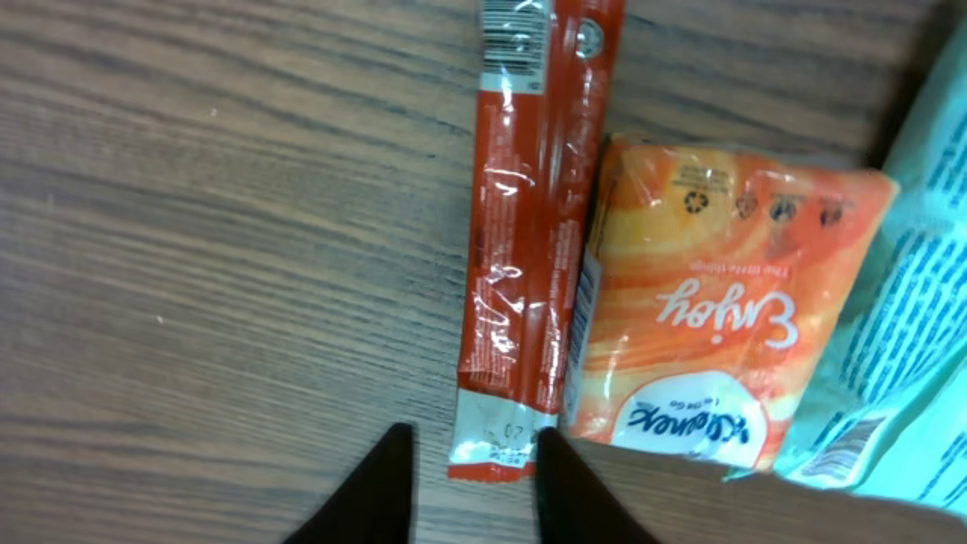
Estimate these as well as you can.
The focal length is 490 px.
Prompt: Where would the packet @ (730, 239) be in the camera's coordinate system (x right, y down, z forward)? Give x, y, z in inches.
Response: (2.0, -0.2, 3.8)

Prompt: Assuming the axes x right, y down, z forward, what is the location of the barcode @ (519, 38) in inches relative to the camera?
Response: (0.3, -1.7, 3.6)

